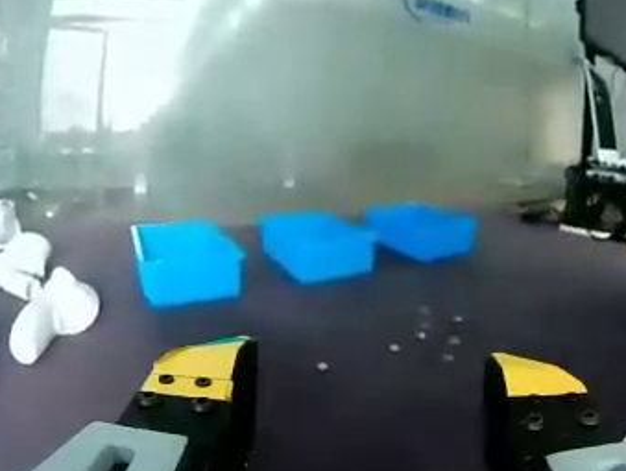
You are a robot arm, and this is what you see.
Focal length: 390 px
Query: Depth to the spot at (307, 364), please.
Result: Relative to the camera, the spot at (307, 364) sits at a depth of 321 millimetres.
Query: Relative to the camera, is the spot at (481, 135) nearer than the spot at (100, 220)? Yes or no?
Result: No
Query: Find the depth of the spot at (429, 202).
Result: The camera sees the spot at (429, 202) at a depth of 988 millimetres.
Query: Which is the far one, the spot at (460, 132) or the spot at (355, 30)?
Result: Looking at the spot at (460, 132) and the spot at (355, 30), the one further back is the spot at (460, 132).
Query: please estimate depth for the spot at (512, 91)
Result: As far as I can tell, the spot at (512, 91) is 1030 millimetres from the camera.
